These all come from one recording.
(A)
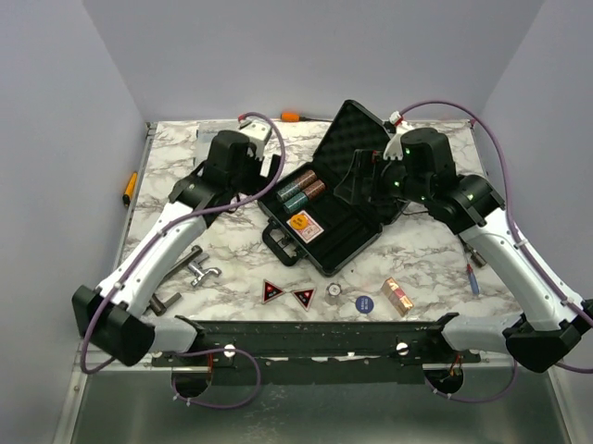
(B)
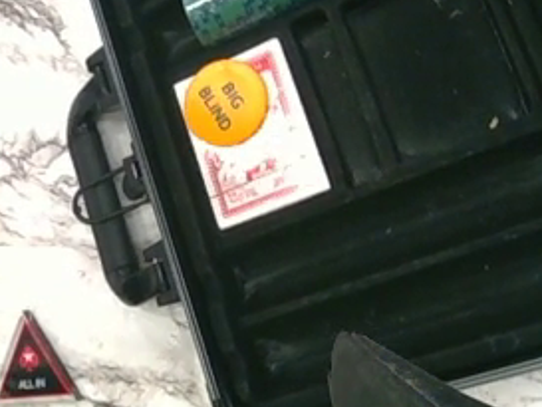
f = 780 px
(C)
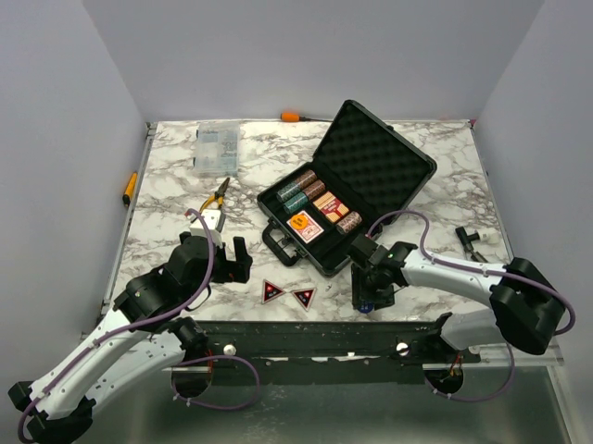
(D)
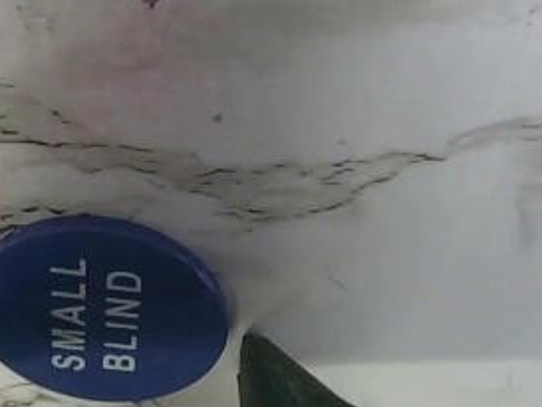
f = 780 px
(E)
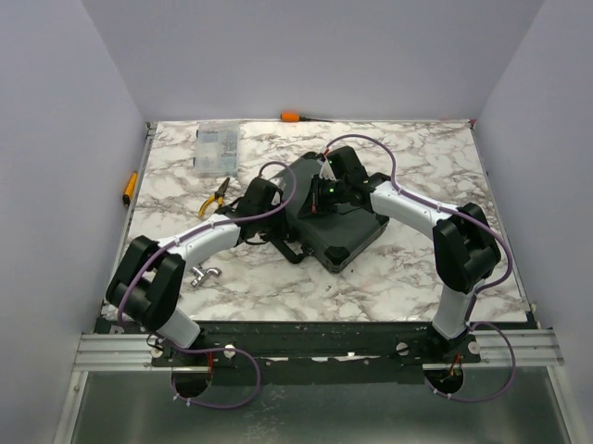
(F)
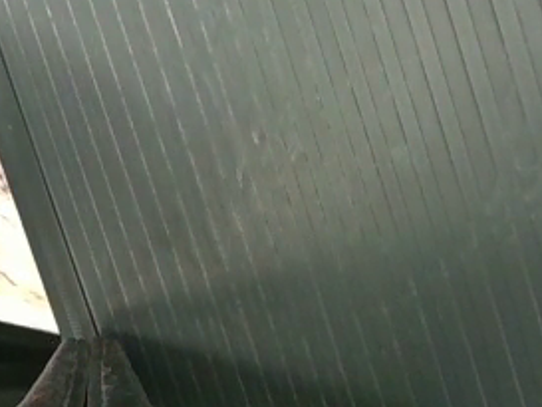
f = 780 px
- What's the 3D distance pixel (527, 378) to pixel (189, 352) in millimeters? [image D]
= 65
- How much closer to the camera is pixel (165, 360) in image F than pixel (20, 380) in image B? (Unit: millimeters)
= 337
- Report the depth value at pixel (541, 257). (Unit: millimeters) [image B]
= 404
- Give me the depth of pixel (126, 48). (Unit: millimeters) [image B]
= 450
